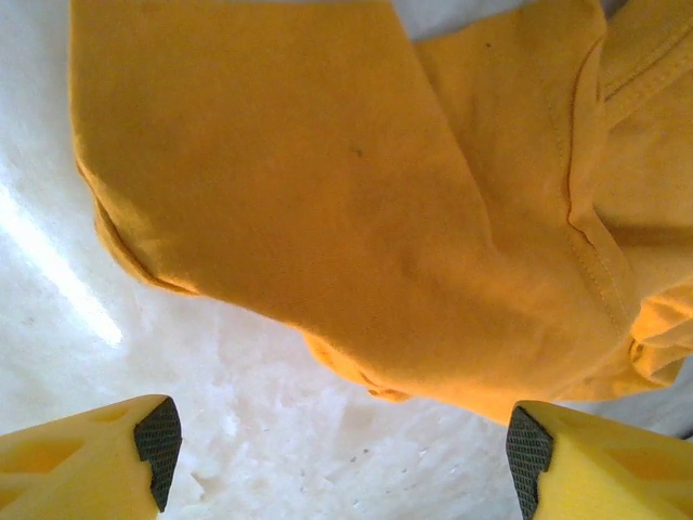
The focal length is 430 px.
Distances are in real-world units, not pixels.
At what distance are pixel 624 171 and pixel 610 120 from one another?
0.025 m

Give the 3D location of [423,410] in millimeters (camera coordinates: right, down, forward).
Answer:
(48, 84, 243)

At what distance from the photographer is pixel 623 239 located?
0.574 ft

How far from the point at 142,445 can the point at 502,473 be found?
35.0 cm

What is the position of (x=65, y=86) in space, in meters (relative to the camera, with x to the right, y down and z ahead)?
(-0.065, -0.042, 0.099)

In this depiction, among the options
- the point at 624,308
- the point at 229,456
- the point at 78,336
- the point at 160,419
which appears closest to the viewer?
the point at 160,419

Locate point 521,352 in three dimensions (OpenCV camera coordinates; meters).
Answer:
(0.064, 0.031, 0.149)

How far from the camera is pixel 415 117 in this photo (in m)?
0.128

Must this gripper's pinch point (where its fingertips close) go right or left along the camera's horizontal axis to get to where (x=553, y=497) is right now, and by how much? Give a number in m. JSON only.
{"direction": "right", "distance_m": 0.037}

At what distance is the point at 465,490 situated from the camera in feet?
1.098

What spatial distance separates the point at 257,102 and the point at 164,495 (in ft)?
0.307

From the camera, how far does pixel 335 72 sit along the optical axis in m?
0.115

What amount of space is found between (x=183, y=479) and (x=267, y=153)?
0.159 m

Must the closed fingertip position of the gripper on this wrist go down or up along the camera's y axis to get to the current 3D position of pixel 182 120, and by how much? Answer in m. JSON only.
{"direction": "up", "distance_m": 0.069}

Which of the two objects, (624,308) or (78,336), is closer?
(78,336)

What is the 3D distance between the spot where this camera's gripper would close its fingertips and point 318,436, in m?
0.134

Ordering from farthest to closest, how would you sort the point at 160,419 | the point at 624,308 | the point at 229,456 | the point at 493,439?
the point at 493,439, the point at 229,456, the point at 624,308, the point at 160,419

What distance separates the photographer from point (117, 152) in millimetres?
97

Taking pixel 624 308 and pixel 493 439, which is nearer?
pixel 624 308

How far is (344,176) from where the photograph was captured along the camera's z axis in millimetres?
125

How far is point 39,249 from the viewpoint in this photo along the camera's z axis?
0.117 metres

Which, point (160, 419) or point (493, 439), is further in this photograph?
point (493, 439)

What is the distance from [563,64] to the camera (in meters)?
0.140

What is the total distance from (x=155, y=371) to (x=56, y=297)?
1.74 inches

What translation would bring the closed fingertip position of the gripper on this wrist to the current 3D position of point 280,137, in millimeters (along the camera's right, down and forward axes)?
(-16, -68, 20)

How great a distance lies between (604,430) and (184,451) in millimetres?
166

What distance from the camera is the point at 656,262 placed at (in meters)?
0.175
